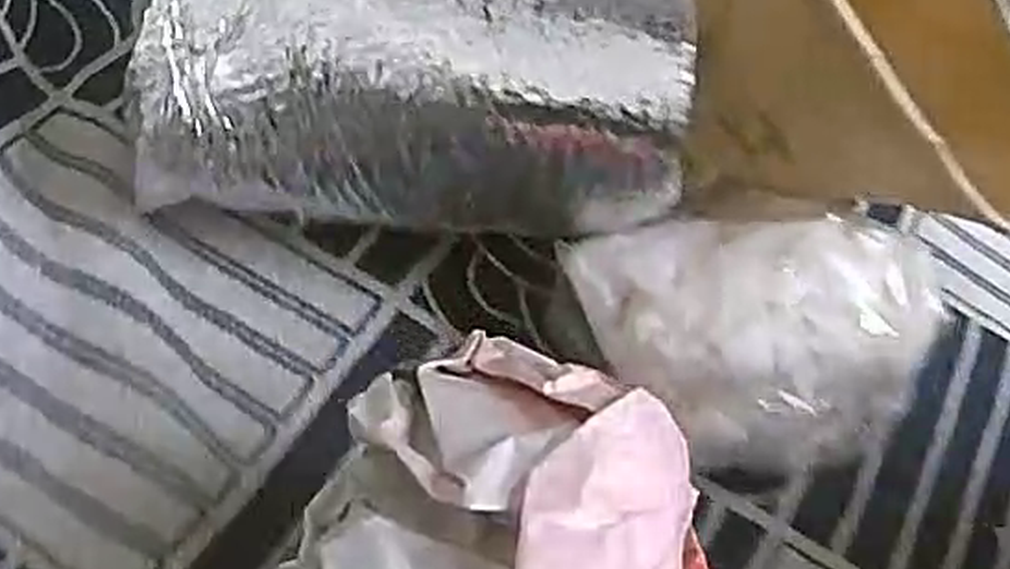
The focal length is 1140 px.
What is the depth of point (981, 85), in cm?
18.0
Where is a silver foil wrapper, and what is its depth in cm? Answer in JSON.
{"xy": [388, 45], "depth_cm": 15.7}
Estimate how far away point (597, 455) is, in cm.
10.4
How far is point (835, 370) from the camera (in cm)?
16.5
